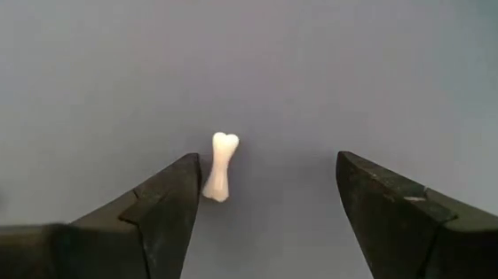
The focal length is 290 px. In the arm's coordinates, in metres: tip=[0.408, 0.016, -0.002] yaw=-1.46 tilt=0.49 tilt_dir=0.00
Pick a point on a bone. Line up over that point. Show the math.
Bone: pixel (225, 141)
Where the gripper would land: (267, 170)
Offset right in the picture ≈ -0.016 m
Offset up in the picture ≈ 0.011 m
Picture right, in the arm's axes = (cos(yaw), sin(yaw)) = (cos(-1.46), sin(-1.46)) = (0.111, -0.994)
Picture up, in the arm's axes = (-sin(yaw), cos(yaw)) = (0.994, 0.111)
Move = offset right × picture right + offset up × picture up = -0.016 × (0.111, -0.994) + 0.011 × (0.994, 0.111) = (0.009, 0.017) m
Target = tip + move = (0.408, 0.016) + (0.009, 0.017) = (0.417, 0.033) m
Length of the move = √(0.009² + 0.017²) = 0.019 m
Lined up before the move (within 0.02 m)? 0.019 < 0.02, so yes
